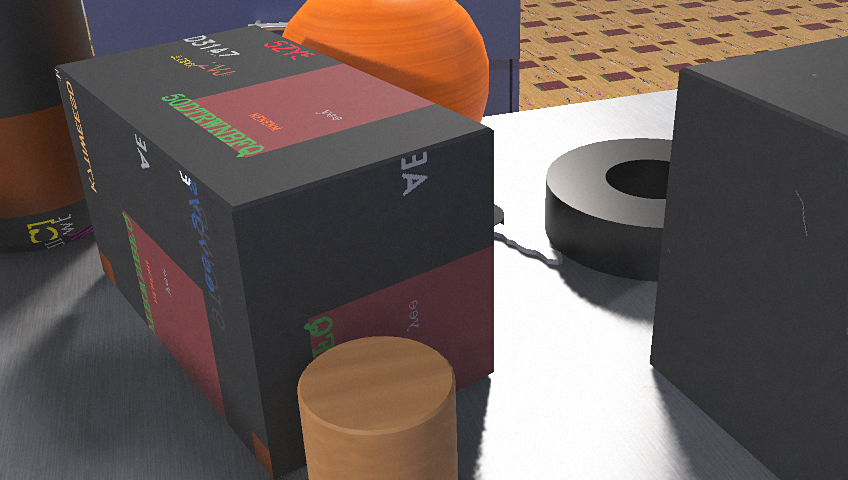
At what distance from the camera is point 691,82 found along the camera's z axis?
199mm

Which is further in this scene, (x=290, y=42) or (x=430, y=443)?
(x=290, y=42)

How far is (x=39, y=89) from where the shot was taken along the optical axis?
286 millimetres

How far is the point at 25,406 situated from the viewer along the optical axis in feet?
0.775

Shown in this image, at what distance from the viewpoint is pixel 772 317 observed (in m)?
0.192

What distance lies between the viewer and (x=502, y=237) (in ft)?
1.004

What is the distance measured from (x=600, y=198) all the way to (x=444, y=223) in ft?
0.317

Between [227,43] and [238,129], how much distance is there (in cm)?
7.6

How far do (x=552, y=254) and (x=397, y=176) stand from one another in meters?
0.109

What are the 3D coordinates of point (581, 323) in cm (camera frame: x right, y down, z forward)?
(4.6, 2.4, 26.0)

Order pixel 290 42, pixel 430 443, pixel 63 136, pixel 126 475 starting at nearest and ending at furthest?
pixel 430 443 < pixel 126 475 < pixel 290 42 < pixel 63 136

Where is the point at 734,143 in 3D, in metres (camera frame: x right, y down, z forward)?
(0.066, -0.021, 0.190)

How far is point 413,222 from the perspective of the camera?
20.3 centimetres

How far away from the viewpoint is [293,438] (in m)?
0.206

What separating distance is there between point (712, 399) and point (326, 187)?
109 mm

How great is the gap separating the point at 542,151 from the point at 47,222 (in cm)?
19.3

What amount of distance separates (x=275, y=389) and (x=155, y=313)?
7.2 centimetres

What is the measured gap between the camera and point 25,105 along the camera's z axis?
11.23 inches

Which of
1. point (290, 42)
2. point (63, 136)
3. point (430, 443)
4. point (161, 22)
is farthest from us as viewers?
point (161, 22)

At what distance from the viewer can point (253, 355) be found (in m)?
0.191

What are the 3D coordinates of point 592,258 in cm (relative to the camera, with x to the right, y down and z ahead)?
(5.4, 0.6, 28.5)

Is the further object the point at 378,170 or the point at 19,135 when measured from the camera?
the point at 19,135

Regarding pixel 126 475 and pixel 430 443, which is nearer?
pixel 430 443
